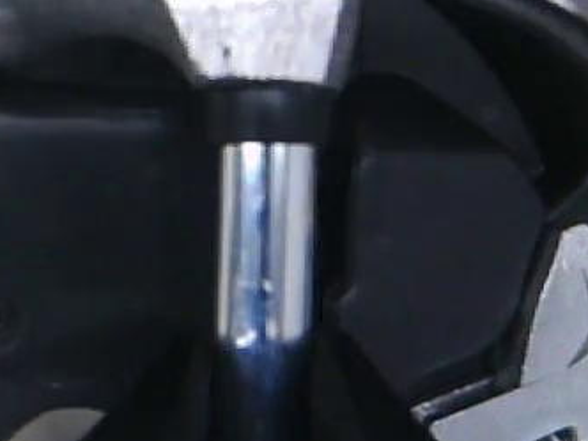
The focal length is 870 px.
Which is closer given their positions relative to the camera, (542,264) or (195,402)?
(195,402)

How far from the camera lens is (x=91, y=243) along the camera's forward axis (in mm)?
139

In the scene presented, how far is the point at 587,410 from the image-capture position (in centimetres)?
17.6

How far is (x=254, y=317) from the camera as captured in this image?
0.110 meters

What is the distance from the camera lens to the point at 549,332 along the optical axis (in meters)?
0.172

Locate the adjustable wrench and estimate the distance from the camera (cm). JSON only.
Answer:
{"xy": [574, 392], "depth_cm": 17.5}

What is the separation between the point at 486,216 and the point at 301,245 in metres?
0.063

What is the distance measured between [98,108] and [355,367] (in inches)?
2.40

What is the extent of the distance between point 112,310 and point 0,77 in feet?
0.135

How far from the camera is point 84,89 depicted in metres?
0.137

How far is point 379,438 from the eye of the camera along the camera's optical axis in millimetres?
89

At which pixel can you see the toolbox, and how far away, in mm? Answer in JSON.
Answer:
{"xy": [27, 248], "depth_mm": 136}

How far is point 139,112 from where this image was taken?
0.139 metres

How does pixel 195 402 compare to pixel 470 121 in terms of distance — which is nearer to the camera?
pixel 195 402

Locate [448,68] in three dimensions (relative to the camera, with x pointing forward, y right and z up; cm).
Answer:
(17.2, 3.0, 3.0)

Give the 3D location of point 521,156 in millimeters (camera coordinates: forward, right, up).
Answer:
(175, 45, 13)

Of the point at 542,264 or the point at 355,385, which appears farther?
the point at 542,264

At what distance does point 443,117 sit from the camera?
0.163m

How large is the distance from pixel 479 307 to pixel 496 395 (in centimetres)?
1.8
